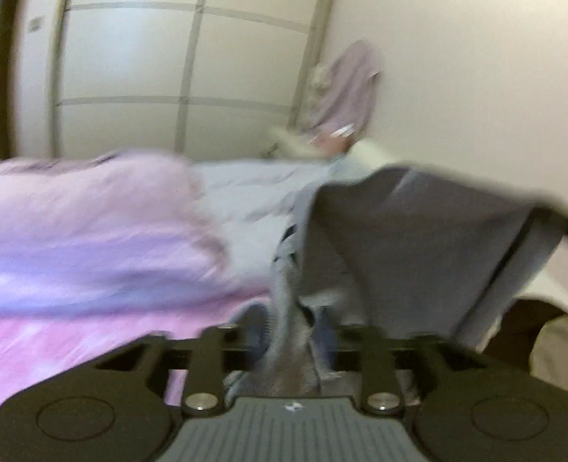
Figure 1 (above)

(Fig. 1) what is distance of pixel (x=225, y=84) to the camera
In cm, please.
Depth: 174.0 cm.
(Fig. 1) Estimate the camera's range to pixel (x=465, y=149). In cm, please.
Pixel (x=465, y=149) sits about 97.3 cm away.
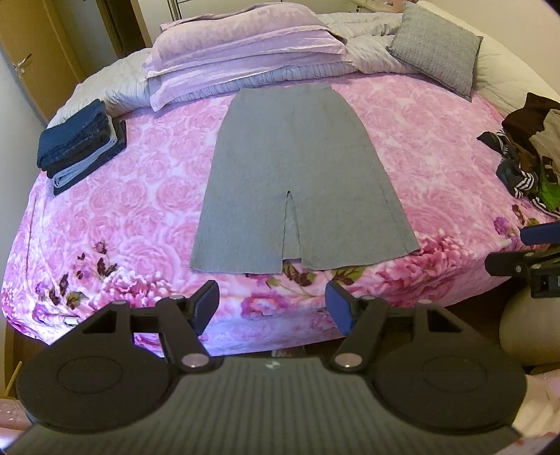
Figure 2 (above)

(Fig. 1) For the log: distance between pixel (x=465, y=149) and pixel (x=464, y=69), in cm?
~32.5 cm
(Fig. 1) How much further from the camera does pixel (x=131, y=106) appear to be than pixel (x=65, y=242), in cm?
Estimated 105.8 cm.
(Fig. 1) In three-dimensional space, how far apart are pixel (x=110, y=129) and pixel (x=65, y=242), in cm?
Approximately 136.4 cm.
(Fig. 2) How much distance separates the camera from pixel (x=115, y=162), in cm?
That's 70.5 cm.
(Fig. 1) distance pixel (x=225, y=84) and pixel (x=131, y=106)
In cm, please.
My estimate is 57.4 cm.
